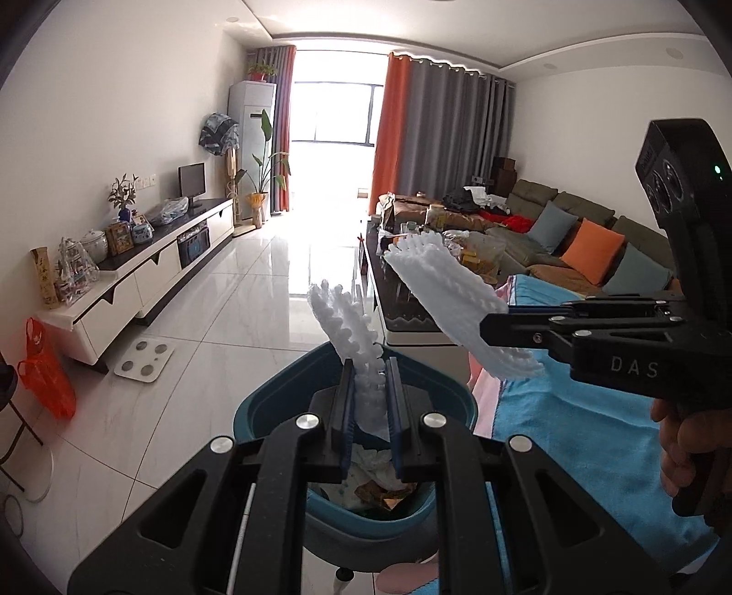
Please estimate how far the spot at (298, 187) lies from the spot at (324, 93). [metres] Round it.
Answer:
1.4 m
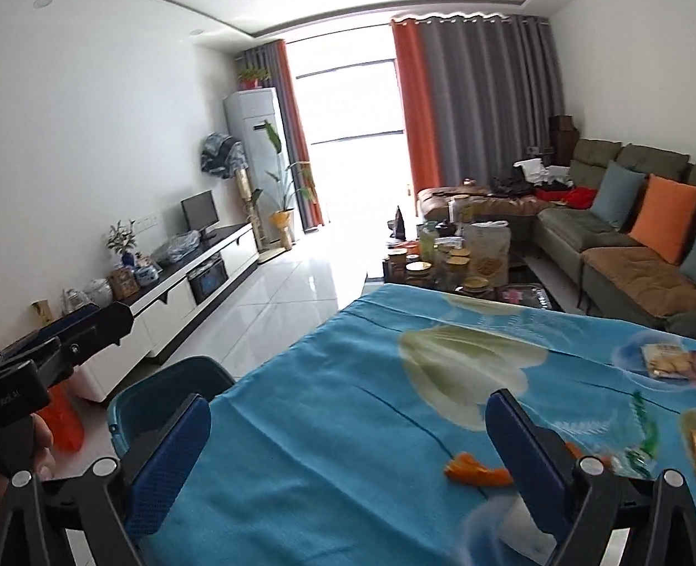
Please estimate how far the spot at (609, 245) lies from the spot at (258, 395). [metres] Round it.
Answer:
1.8 m
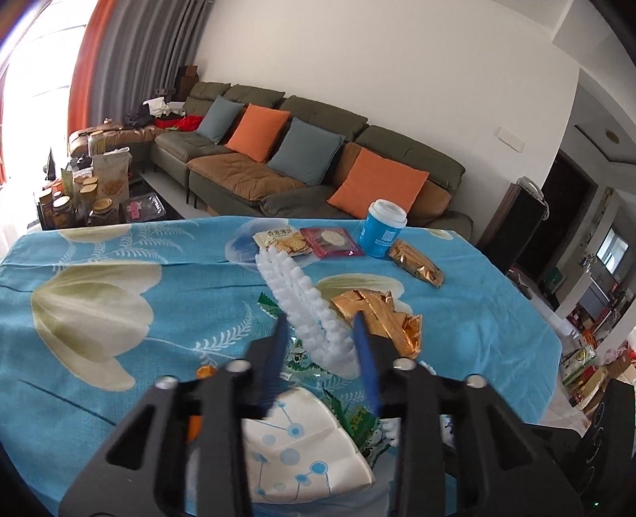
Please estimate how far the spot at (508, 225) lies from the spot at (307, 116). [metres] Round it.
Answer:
1.6 m
